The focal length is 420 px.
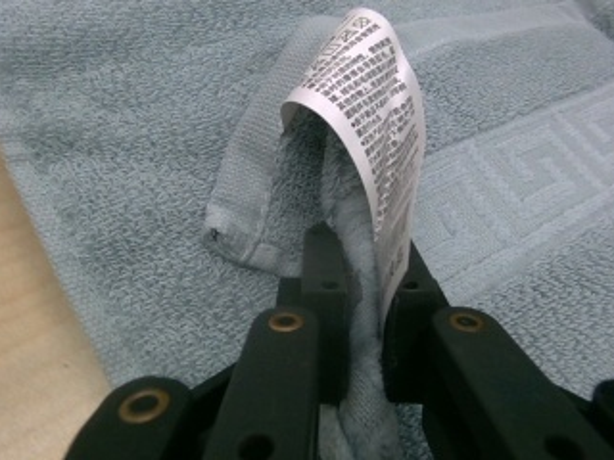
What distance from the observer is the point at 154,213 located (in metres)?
0.097

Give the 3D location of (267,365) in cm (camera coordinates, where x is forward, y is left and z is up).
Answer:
(6.1, 0.6, -2.0)

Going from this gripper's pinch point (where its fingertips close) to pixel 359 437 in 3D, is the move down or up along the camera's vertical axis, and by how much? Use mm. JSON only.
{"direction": "down", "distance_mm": 33}

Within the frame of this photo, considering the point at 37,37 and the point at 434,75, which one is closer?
the point at 37,37

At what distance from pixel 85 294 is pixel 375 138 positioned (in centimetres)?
6.7

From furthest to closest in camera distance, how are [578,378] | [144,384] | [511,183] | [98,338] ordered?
1. [511,183]
2. [578,378]
3. [98,338]
4. [144,384]

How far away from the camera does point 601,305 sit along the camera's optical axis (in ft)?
0.425

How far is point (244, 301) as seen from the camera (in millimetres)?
92

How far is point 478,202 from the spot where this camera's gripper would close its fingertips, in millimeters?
59

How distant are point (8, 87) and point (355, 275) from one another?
94 millimetres

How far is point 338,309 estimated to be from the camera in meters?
0.077

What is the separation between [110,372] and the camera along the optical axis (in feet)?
0.266

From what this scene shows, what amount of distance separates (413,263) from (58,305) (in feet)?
0.260

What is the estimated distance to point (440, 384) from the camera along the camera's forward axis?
0.070 metres

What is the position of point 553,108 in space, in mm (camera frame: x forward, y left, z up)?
(191, -115, 57)

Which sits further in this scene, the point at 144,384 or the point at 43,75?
the point at 43,75

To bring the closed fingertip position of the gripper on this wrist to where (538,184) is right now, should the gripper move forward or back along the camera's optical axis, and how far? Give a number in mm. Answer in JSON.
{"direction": "forward", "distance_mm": 49}

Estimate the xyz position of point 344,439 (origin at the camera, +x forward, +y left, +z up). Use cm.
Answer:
(8.1, -0.7, -4.1)

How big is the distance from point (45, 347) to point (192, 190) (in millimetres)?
50

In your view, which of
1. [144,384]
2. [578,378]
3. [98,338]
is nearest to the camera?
[144,384]

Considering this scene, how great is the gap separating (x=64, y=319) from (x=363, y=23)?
3.66 inches

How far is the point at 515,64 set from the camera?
0.197 meters

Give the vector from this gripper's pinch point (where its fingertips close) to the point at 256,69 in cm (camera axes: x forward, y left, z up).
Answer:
(3.4, 2.9, 6.4)

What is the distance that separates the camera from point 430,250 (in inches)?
4.79

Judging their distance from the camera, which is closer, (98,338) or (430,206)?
(98,338)

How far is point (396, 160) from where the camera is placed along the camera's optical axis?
88mm

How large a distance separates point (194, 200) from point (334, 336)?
0.049 m
